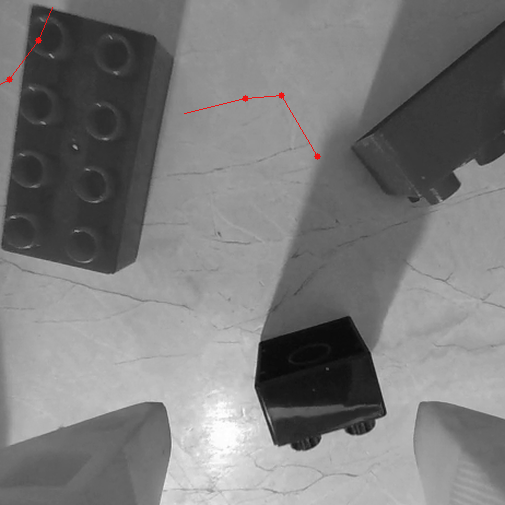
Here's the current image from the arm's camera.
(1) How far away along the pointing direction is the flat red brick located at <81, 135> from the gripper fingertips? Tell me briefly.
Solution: Estimated 4.3 centimetres.
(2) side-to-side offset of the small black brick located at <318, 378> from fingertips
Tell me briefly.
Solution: From here, 0.7 centimetres to the right.
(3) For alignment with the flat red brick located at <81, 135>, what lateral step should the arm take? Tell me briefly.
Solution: I'd say 5.3 centimetres to the left.
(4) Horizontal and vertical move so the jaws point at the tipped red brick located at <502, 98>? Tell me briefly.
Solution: The offset is 4.9 centimetres to the right and 6.3 centimetres up.
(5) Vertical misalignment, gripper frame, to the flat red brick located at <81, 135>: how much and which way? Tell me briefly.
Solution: 5.4 centimetres up.
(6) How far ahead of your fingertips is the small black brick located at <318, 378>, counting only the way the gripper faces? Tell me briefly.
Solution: Approximately 1.8 centimetres.
